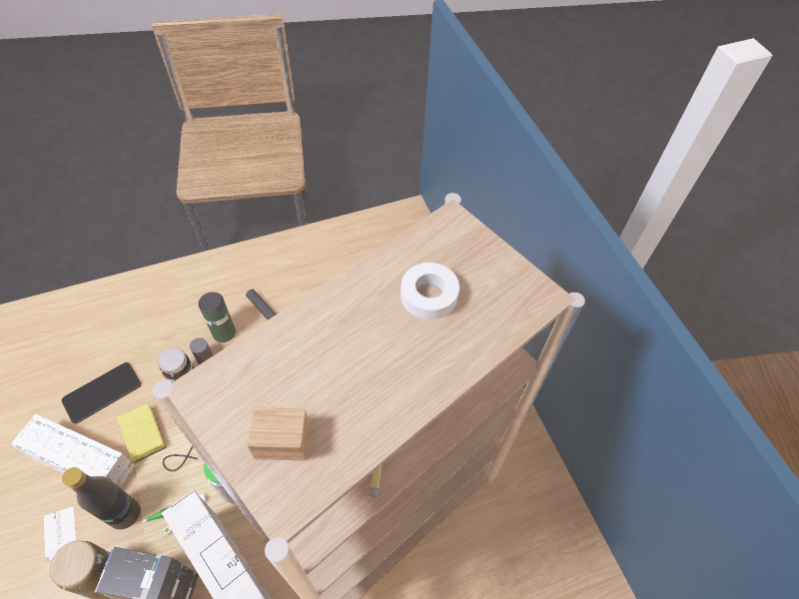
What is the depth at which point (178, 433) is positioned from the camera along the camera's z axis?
1233mm

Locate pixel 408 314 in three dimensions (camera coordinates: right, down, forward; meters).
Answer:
(0.010, 0.017, 0.639)

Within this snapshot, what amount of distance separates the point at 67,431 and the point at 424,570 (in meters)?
0.733

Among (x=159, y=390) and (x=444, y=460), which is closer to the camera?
(x=159, y=390)

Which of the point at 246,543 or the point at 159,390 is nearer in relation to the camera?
the point at 159,390

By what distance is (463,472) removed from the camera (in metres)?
1.031

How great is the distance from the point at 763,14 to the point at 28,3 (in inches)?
163.82

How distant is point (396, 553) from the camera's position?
43.55 inches

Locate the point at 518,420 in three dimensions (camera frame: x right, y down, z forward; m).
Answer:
(0.184, 0.187, 0.918)

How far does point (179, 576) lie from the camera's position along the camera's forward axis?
99.1cm

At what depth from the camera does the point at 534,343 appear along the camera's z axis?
1188 millimetres

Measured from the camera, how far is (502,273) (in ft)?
2.209

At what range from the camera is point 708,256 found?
2537 millimetres

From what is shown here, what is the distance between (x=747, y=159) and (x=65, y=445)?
304.9 cm

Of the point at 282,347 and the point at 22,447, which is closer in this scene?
the point at 282,347

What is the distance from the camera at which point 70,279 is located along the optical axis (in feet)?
7.850

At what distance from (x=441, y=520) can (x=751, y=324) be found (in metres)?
1.808
